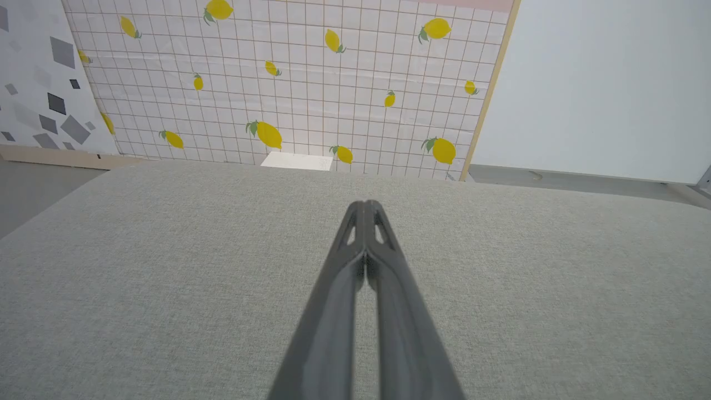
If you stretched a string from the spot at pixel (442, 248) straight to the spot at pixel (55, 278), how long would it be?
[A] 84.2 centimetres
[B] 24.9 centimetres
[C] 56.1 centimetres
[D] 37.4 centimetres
[D]
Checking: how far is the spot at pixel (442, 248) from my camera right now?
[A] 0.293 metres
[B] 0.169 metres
[A]
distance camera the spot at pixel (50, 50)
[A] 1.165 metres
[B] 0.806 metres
[B]
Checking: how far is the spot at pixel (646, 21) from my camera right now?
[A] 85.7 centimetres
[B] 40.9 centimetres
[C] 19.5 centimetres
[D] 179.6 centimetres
[A]
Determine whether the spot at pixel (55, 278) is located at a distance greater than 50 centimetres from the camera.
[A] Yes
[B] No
[B]
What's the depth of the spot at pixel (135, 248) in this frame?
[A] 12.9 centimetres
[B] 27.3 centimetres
[B]
